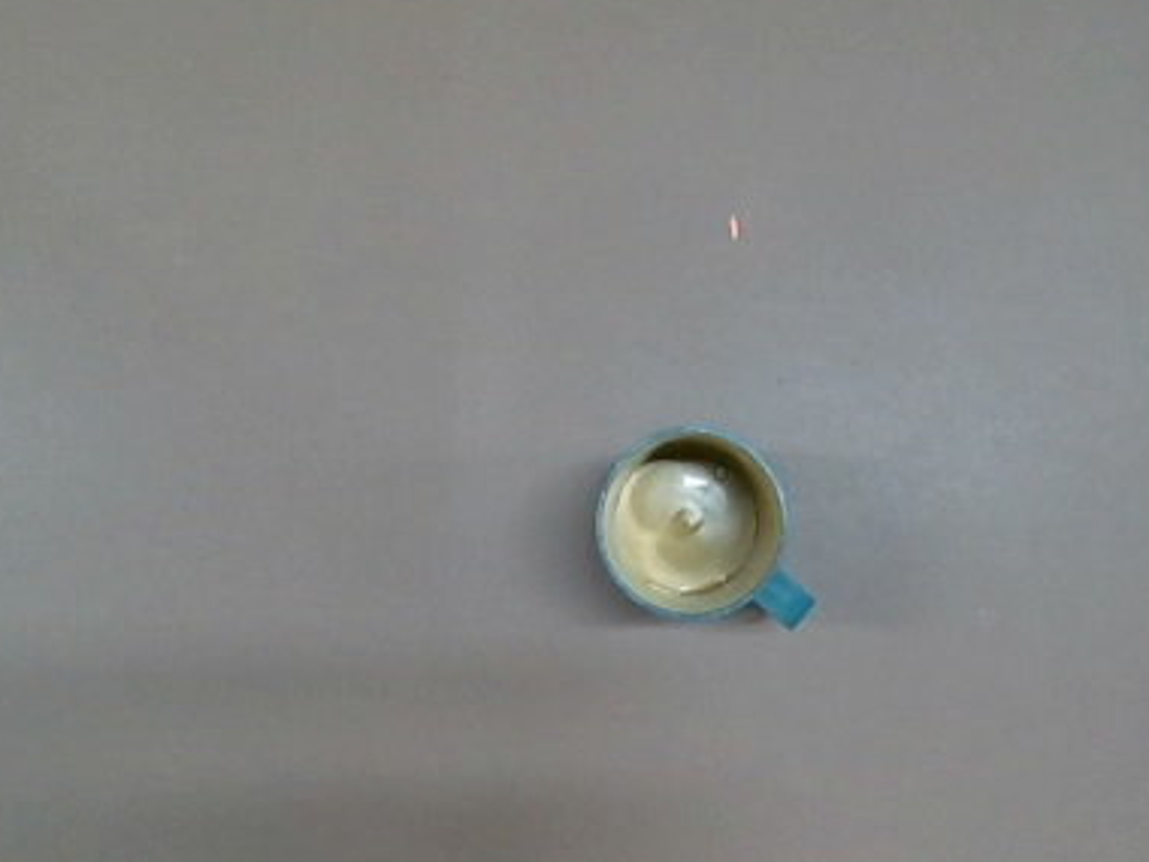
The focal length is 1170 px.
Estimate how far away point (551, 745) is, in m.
0.599
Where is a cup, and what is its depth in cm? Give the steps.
Location: (693, 521)
Edge pixels: (699, 617), (714, 430)
Apparent size = sqrt((714 - 699)^2 + (617 - 430)^2) = 188 px
True size: about 8.8 cm
Distance = focal length * true size / apparent size = 1170 * 8.8 / 188 = 54.8 cm
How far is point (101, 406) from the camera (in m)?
0.591
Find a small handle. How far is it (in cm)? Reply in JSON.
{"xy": [781, 597], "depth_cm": 56.5}
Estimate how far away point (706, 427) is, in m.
0.589
